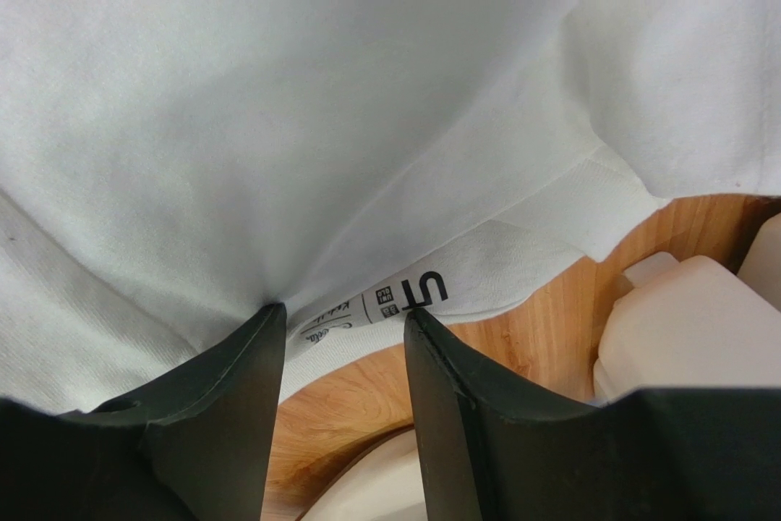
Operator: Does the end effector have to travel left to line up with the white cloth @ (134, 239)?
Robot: yes
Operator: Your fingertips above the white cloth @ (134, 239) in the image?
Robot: no
